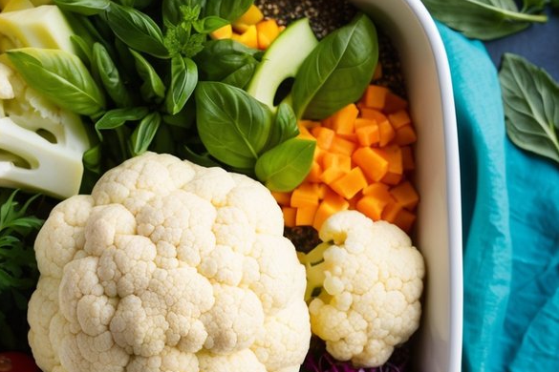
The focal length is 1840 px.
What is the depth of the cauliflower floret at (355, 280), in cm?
87.9
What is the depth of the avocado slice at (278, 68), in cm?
89.5
